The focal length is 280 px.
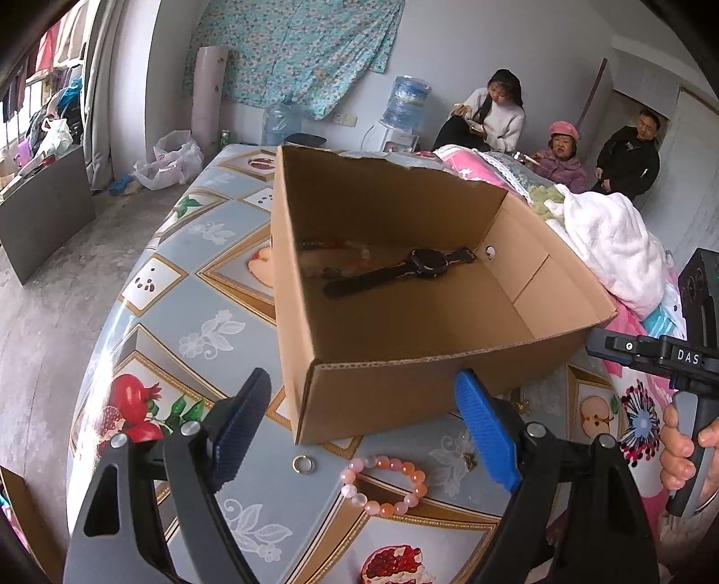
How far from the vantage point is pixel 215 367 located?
181 mm

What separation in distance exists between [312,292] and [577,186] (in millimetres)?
1720

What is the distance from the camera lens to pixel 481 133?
3.823 feet

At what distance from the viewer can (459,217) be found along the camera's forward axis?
12.57 inches

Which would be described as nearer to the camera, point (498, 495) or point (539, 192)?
point (498, 495)

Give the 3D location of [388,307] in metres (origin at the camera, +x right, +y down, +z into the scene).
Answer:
(0.027, 0.004, 0.260)

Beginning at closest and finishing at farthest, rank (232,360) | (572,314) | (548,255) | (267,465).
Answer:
(267,465), (232,360), (572,314), (548,255)

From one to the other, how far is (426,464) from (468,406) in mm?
106

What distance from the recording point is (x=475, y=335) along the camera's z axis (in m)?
0.27

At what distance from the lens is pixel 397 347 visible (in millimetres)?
233

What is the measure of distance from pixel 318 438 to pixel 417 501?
7.9 centimetres

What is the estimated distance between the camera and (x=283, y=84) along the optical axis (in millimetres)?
1340

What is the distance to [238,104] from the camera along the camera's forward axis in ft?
4.49

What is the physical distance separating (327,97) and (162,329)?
1886 millimetres

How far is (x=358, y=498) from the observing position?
14.1 cm

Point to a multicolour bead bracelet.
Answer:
[335, 258]

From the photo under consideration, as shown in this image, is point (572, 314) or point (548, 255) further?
point (548, 255)

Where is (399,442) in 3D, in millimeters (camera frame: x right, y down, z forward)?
(29, 100, 179)
